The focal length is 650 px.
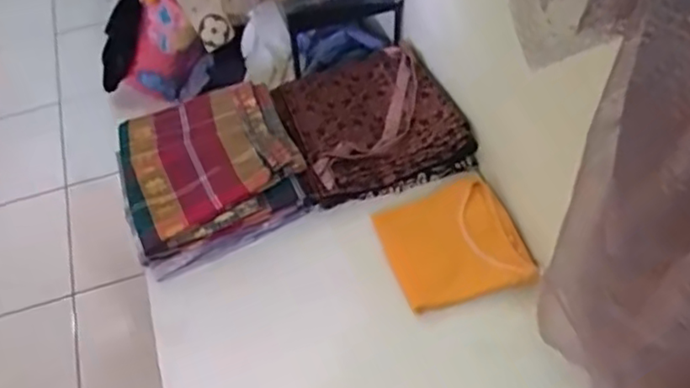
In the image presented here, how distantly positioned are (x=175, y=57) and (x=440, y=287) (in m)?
1.495

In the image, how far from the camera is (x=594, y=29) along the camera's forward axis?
0.500 m

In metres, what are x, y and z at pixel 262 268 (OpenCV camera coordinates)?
(-0.113, 0.101, 0.889)

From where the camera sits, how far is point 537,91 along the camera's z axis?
0.897m

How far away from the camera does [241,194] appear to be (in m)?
0.910

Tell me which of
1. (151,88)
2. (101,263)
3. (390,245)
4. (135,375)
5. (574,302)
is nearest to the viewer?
(574,302)

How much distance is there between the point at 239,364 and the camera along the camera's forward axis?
87.4 centimetres

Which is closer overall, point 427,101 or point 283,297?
point 283,297

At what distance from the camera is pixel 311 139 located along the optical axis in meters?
0.973

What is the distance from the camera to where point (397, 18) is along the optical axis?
1053mm

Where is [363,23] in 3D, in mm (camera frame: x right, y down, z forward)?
(31, -282, 1096)

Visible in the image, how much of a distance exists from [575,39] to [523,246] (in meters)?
0.411

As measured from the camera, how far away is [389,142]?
3.137 feet

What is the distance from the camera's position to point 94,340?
5.763 feet

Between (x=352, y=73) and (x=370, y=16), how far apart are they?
0.097m

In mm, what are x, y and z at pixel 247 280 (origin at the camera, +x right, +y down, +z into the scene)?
(-132, 118, 882)

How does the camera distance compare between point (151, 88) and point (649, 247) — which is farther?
point (151, 88)

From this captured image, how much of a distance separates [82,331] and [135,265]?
23.0cm

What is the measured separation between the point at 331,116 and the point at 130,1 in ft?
4.503

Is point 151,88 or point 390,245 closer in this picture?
point 390,245

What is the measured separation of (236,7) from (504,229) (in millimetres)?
1137

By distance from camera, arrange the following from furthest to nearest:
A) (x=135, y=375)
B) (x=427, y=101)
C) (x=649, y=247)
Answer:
(x=135, y=375) → (x=427, y=101) → (x=649, y=247)

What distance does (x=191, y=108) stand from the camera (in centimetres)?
98.1
